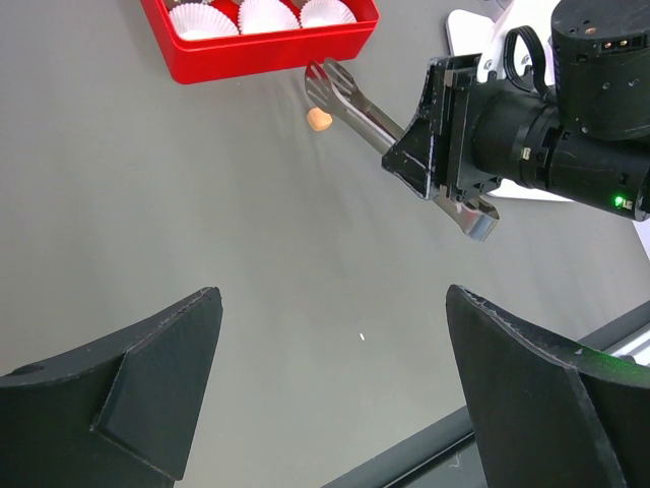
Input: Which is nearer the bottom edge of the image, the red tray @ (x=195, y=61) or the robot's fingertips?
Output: the robot's fingertips
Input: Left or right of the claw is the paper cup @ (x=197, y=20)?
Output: left
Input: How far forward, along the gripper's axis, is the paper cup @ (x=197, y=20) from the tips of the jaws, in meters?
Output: 0.383
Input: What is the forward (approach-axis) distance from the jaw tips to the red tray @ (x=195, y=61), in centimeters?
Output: 31.6
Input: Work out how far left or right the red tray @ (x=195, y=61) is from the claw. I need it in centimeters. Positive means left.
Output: +14.1
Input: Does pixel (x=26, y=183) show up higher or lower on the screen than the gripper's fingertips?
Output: higher
